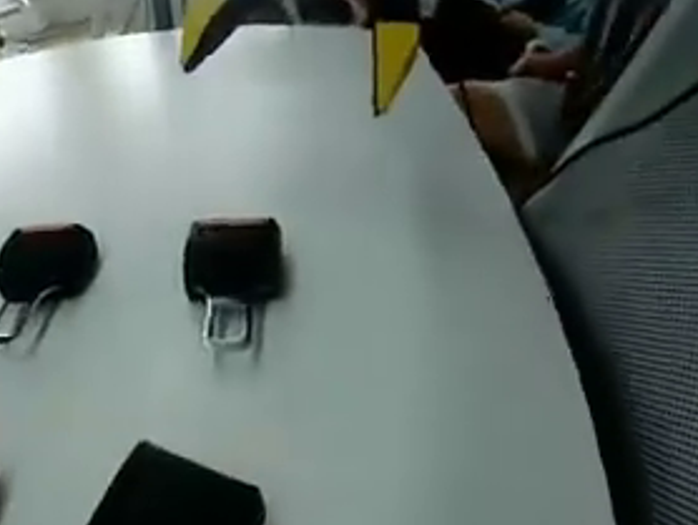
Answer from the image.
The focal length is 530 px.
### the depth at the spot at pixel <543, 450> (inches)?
8.1 inches

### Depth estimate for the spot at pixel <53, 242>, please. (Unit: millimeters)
245 millimeters

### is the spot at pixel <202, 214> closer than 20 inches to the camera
yep

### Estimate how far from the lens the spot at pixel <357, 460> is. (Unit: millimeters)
191 millimeters

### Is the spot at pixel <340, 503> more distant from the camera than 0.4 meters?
nope

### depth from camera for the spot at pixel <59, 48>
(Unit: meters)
0.607 meters

